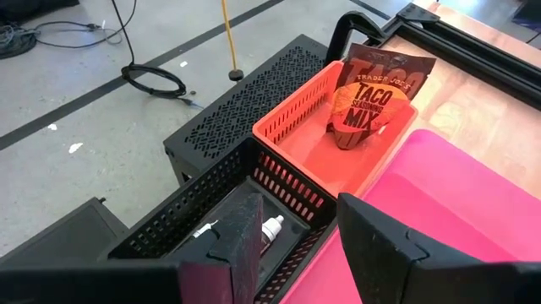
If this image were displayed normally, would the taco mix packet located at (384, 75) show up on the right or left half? Right
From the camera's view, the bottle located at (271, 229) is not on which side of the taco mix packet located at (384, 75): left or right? Right
